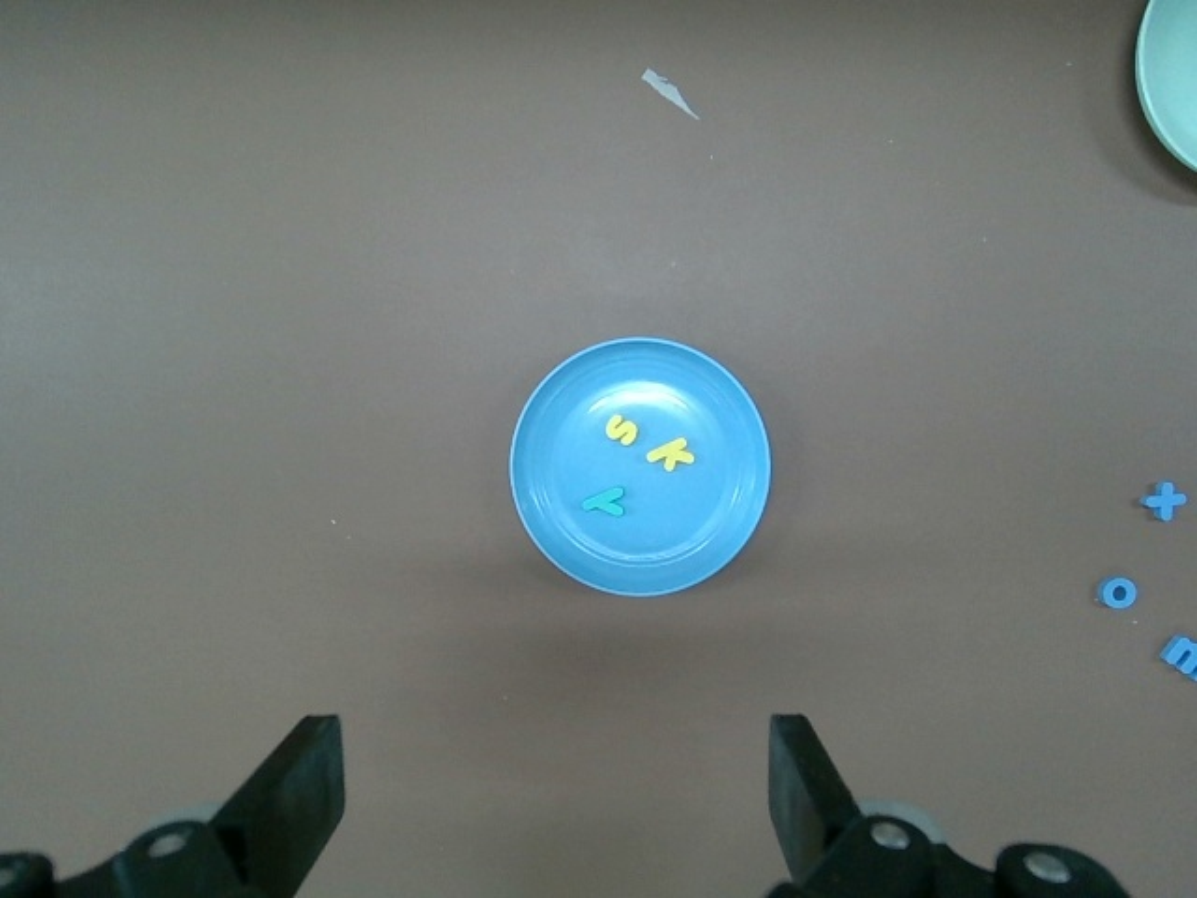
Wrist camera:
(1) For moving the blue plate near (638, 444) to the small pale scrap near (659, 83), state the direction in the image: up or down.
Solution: up
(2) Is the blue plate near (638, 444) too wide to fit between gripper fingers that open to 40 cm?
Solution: No
